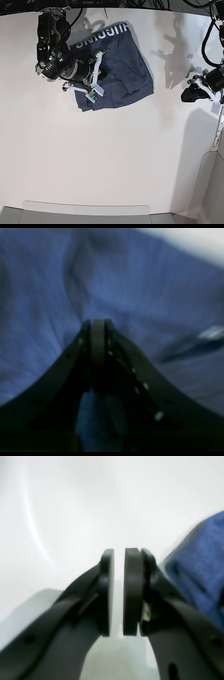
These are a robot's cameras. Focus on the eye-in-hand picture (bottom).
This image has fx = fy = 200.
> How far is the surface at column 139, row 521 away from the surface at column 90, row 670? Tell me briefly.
6.3 inches or so.
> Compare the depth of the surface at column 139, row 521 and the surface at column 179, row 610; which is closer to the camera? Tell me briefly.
Should be the surface at column 179, row 610.
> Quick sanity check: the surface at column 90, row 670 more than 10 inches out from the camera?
No.
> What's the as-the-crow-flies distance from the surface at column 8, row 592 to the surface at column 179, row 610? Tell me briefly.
About 5.5 inches, straight-line.
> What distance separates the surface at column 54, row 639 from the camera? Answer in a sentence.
That's 2.5 inches.
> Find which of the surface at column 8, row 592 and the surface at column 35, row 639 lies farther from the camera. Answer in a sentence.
The surface at column 8, row 592 is further away.
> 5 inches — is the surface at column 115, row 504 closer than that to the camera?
No.
